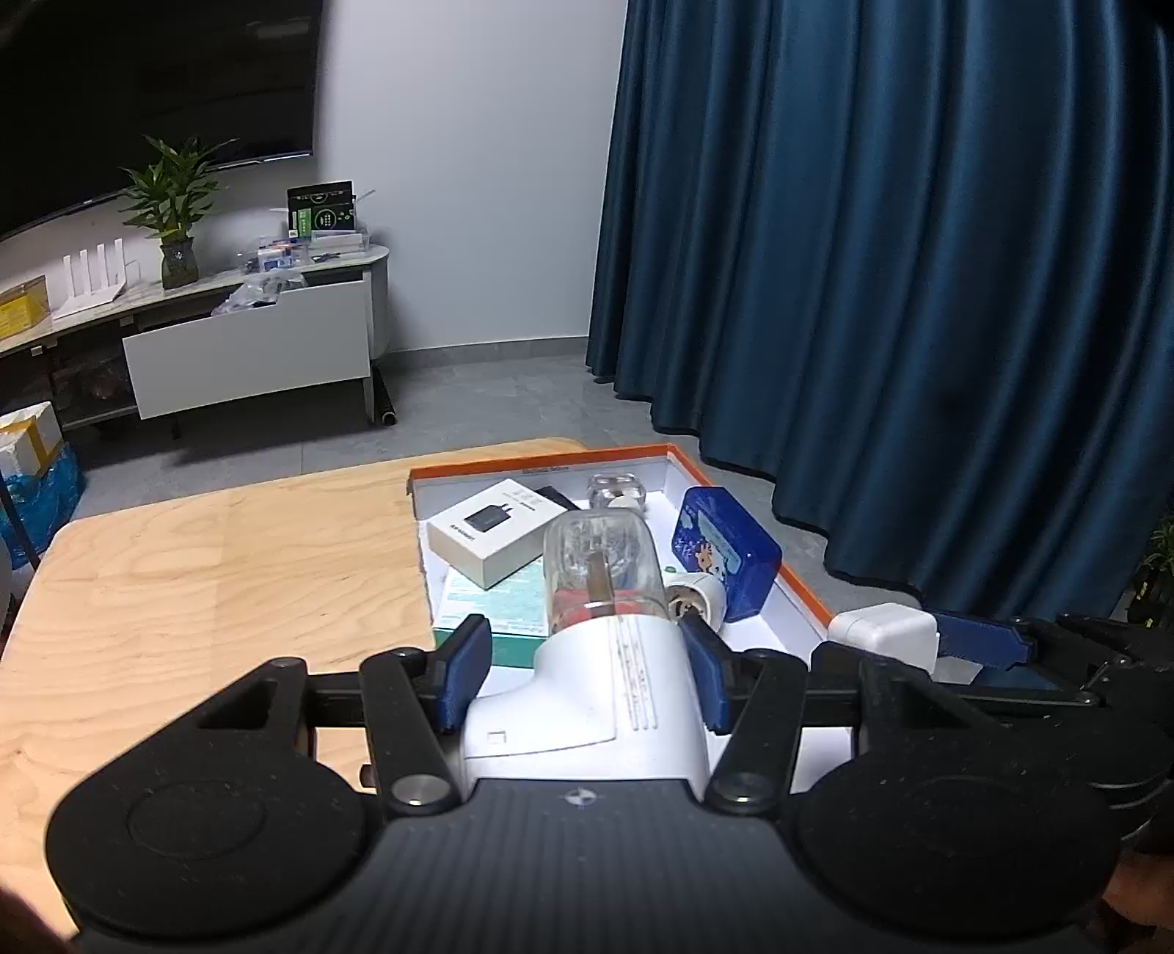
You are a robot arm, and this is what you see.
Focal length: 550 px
Input: Starting from the centre of the picture, which direction leads toward the plant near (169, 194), right or left?
Output: Left.
Input: Pushing the plant leftward: does that bring it nearer the image centre?
Output: No.
